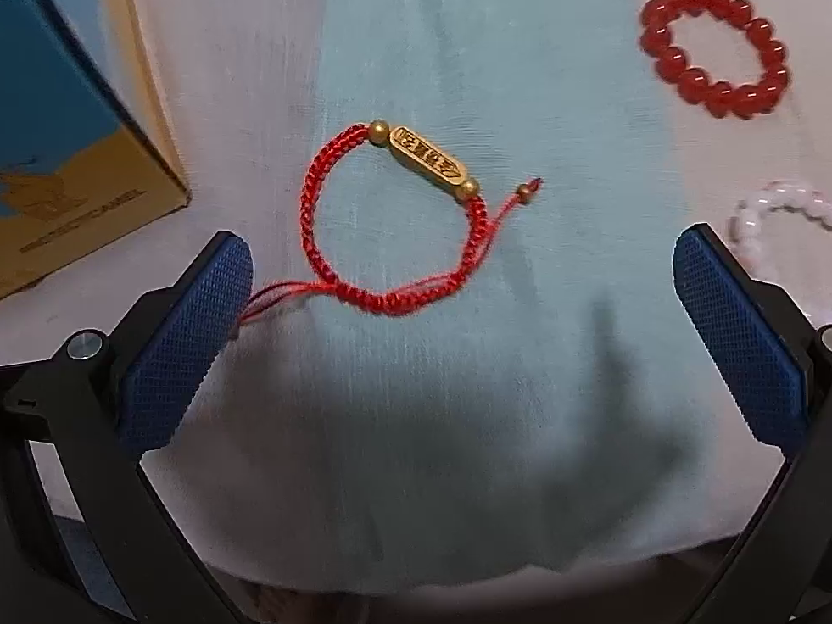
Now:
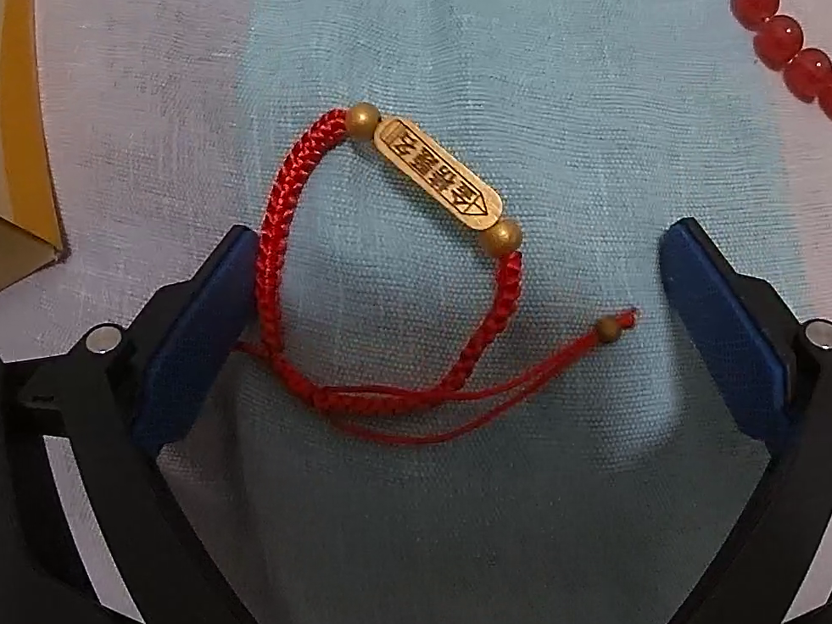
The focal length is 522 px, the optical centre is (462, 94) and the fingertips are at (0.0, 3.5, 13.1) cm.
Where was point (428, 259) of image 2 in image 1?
[427, 202]
